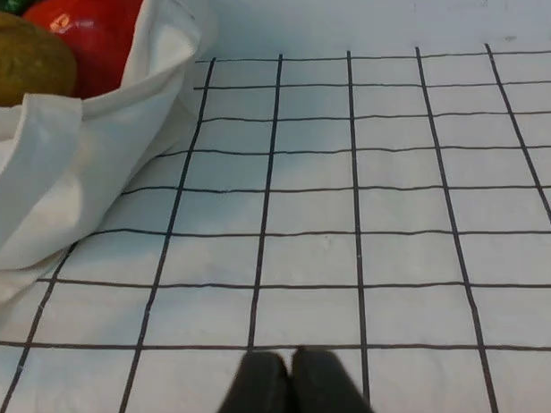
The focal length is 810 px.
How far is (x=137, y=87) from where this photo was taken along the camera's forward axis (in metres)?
0.394

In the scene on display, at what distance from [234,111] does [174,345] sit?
21.2 centimetres

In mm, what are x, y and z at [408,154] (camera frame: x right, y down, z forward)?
(77, -30, 472)

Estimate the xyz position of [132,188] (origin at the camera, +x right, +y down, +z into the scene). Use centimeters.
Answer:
(-8.0, -1.0, 45.4)

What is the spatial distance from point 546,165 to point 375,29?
0.181 metres

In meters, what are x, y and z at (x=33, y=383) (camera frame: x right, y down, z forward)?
(-0.101, 0.074, 0.339)

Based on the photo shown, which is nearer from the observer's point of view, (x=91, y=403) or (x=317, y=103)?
(x=91, y=403)

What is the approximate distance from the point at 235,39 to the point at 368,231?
9.05 inches

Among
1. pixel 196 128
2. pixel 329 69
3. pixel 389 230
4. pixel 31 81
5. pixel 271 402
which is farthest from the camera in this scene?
pixel 329 69

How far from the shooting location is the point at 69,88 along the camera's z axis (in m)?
0.394

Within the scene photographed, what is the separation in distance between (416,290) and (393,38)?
26.1cm

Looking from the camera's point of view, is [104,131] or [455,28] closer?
[104,131]

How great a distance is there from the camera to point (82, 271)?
0.395 m

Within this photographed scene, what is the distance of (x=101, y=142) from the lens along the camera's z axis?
38.3cm

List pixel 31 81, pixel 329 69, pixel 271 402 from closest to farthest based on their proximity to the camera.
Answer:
pixel 271 402
pixel 31 81
pixel 329 69

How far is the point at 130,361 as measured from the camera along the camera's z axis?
347 millimetres

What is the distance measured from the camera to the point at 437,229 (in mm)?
412

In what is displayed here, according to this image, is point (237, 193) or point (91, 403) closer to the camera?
point (91, 403)

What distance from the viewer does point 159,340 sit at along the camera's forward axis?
0.356 meters

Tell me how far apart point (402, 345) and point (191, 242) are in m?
0.124

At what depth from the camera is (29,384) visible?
13.36 inches

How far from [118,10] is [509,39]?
0.294m

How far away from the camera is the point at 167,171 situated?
469mm
